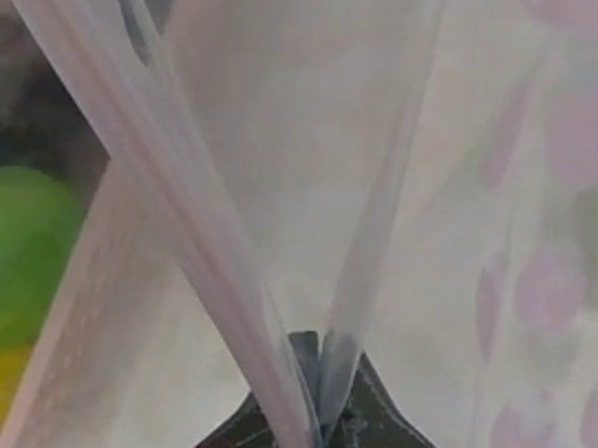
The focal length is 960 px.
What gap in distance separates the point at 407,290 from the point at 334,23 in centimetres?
9.9

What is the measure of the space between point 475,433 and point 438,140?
0.108 m

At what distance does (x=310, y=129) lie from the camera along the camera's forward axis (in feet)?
1.123

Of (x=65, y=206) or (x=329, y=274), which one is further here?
(x=329, y=274)

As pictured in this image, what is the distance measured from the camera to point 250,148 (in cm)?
34.4

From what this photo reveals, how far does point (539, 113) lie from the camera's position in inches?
13.12

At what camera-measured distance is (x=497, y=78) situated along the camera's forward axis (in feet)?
1.099

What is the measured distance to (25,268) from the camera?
28.5 centimetres

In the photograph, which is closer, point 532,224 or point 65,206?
point 65,206

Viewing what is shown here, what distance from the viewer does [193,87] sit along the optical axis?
344 mm

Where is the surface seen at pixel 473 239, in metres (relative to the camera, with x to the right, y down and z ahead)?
(0.063, 0.005, 0.342)

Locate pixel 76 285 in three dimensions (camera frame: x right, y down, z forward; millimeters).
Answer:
(-60, 17, 262)

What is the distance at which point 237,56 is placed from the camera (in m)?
0.342

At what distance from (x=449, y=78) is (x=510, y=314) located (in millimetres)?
88

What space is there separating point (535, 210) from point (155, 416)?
0.512 ft

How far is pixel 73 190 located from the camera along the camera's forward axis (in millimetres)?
297

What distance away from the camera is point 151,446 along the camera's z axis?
0.352 m

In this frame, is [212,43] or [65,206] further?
[212,43]

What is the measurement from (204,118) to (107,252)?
8.4 centimetres

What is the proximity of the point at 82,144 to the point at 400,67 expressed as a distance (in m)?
0.113

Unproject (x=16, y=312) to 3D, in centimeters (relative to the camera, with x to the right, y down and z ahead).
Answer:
(-8.3, 2.6, 28.8)
